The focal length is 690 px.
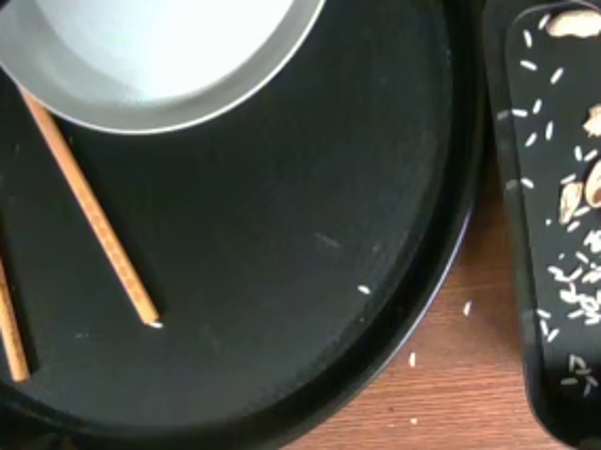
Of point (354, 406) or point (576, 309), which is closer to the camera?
point (576, 309)

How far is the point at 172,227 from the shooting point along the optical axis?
332mm

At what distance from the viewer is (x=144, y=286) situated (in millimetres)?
339

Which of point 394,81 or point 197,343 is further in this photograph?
point 197,343

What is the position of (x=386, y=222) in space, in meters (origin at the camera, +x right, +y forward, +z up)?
(0.038, 0.306, 0.001)

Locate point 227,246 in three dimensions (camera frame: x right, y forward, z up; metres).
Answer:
(-0.034, 0.326, -0.010)

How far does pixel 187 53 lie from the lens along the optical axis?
32.4 cm

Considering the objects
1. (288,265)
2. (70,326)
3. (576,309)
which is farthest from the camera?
(70,326)

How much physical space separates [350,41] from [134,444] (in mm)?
221

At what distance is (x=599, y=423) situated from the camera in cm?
27.2

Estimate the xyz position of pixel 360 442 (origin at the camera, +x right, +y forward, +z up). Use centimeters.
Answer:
(2.8, 32.0, -10.1)

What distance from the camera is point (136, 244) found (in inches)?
13.31

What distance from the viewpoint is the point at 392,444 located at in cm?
31.6

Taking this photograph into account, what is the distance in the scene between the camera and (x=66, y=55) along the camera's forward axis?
1.105 ft

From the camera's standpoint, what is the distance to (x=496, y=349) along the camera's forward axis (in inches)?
11.82

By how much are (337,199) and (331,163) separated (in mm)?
16

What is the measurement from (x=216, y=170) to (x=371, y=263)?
0.085m

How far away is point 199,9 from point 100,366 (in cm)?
18.2

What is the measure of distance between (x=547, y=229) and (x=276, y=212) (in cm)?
12.0

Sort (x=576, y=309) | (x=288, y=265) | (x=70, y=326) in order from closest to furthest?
(x=576, y=309) → (x=288, y=265) → (x=70, y=326)

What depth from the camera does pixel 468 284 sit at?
301mm

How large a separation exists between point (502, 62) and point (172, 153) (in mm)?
156

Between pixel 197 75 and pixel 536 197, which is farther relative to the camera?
pixel 197 75
